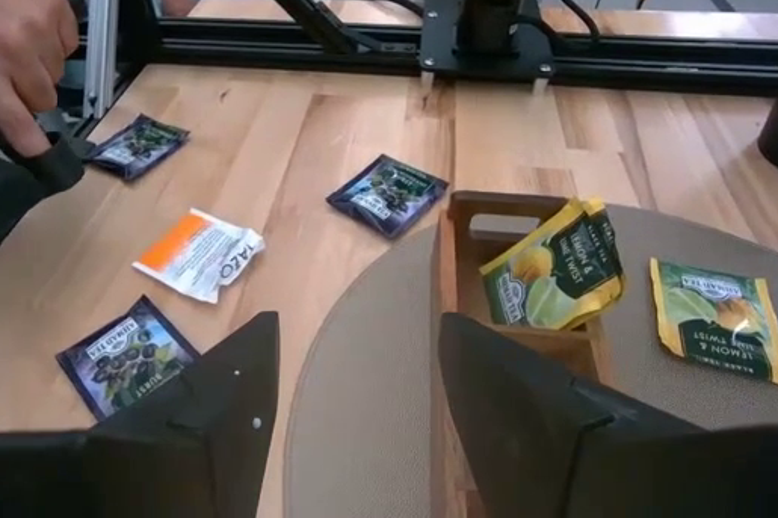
Q: Where along the depth axis is the wooden tray at (466, 248), counting from the camera? Reply in plain English.
A: 302 mm, roughly.
Q: Along the approach vector, what's the offset from the TCP to the yellow-green tea sachet at (718, 323)? Reply in plain English.
A: Roughly 159 mm ahead of the tips.
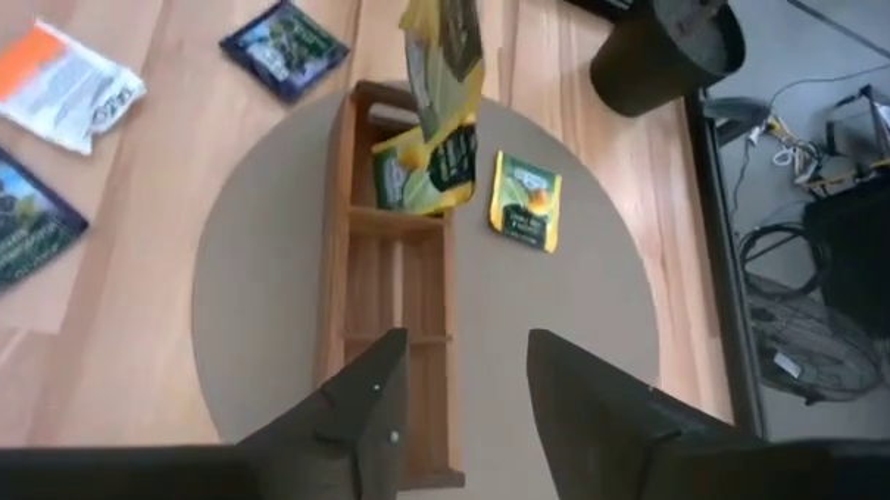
Q: Where along the depth axis is the yellow-green tea sachet at (527, 186), counting from the camera? Reply in plain English.
A: 412 mm, roughly.
Q: Along the approach vector, what's the offset from the TCP to the wooden tray at (386, 247)? Reply in plain English.
A: Roughly 228 mm ahead of the tips.
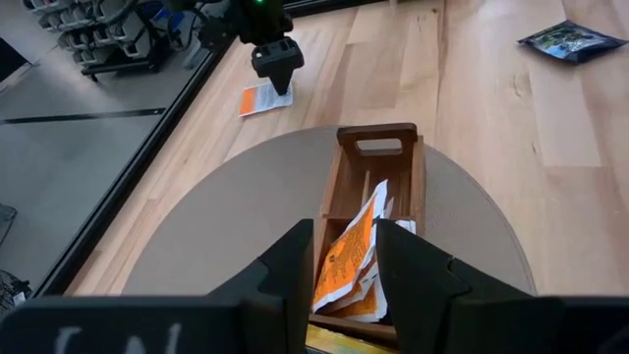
Q: Where along the depth axis is the wooden tray at (366, 166), counting from the camera? Reply in plain English.
A: 308 mm, roughly.
